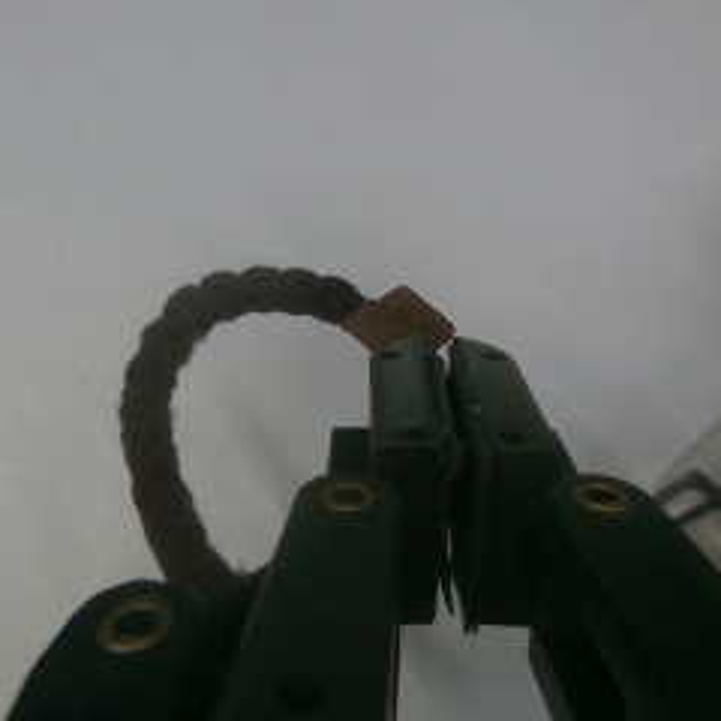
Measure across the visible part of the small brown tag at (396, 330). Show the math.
True size ≈ 1.0 cm
Edge pixels: (379, 351), (422, 300)
Apparent size = √((422 - 379)² + (351 - 300)²) = 67 px
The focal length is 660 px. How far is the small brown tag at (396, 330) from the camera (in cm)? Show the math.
Distance from the camera = focal length × true size / apparent size = 660 × 1.0 / 67 = 9.9 cm
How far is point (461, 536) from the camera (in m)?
0.083
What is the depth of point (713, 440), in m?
0.187
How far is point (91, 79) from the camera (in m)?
0.251
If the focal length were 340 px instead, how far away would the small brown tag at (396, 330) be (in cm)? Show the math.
Distance from the camera = focal length × true size / apparent size = 340 × 1.0 / 67 = 5.1 cm
